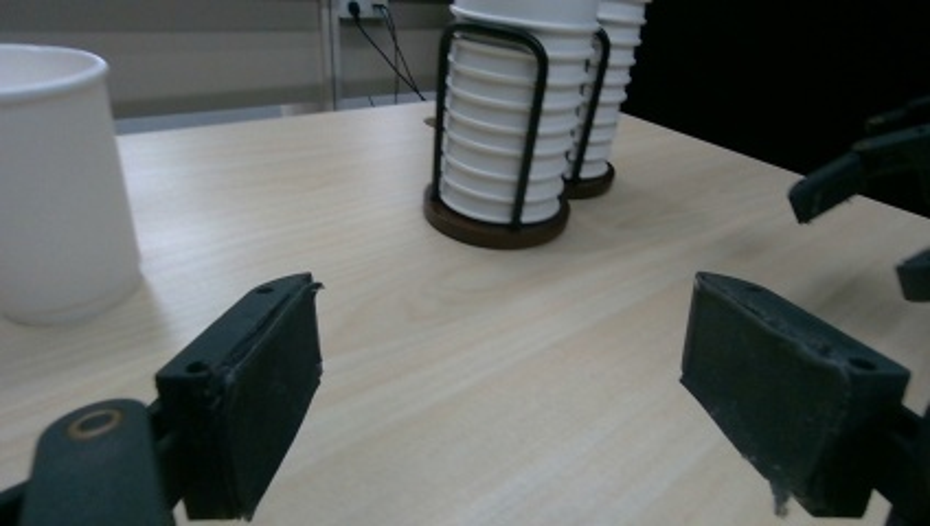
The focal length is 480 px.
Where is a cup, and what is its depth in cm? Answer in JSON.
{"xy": [55, 187], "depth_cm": 19.1}
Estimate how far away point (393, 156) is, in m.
0.437
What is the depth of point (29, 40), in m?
1.167
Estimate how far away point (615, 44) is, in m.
0.334
